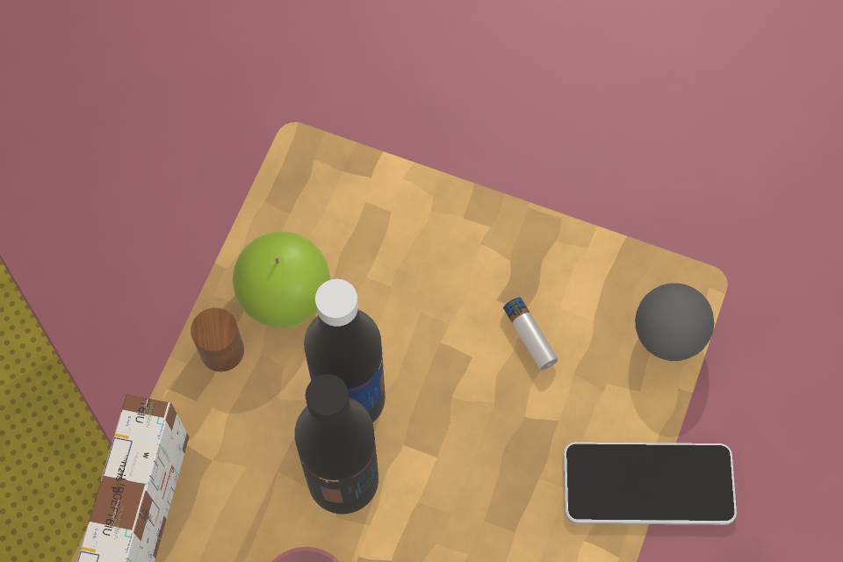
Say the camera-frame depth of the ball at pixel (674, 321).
Approximately 3.9 feet.

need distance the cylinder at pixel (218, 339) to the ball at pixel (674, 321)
My estimate is 1.3 feet.

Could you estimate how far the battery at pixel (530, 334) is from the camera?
About 4.1 feet.

